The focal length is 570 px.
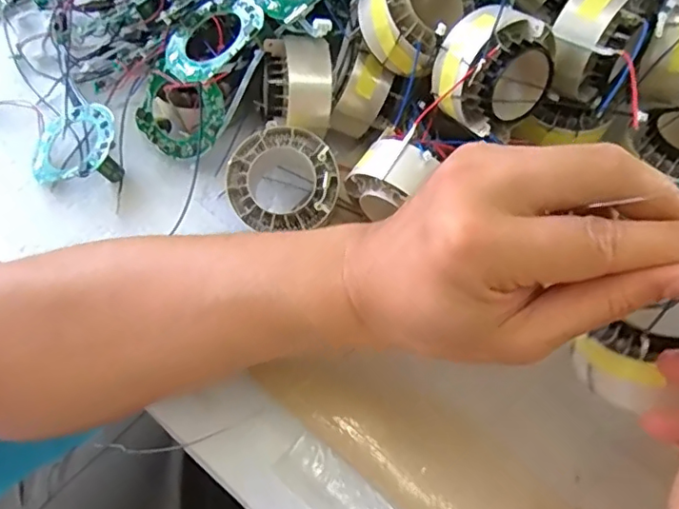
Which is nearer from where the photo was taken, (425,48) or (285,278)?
(285,278)

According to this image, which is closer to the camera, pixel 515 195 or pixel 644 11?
pixel 515 195

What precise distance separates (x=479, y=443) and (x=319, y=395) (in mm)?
86

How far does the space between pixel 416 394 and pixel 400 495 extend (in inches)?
1.98

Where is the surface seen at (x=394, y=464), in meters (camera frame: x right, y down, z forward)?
(0.028, 0.108, 0.296)

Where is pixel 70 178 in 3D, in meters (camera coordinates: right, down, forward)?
(-0.180, -0.051, 0.376)

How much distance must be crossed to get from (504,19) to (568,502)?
0.807 feet

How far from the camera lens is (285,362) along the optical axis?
29.7cm

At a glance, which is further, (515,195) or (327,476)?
(327,476)

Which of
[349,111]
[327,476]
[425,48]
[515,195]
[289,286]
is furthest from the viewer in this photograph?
[349,111]

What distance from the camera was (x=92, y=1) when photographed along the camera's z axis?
444mm

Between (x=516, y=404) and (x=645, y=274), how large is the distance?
0.408ft

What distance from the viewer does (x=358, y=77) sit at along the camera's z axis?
0.352m

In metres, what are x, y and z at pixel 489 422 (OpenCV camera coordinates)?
(0.078, 0.088, 0.303)

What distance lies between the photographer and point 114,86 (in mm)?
409

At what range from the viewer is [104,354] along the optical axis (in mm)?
262

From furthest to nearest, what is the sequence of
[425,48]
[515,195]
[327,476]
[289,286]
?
[425,48] → [327,476] → [289,286] → [515,195]

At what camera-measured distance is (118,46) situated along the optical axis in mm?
415

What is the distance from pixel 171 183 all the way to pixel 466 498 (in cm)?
26.5

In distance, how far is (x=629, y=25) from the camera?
31.5 cm

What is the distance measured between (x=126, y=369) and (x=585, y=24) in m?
0.300

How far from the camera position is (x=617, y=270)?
0.203 metres

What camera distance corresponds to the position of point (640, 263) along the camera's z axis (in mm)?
202
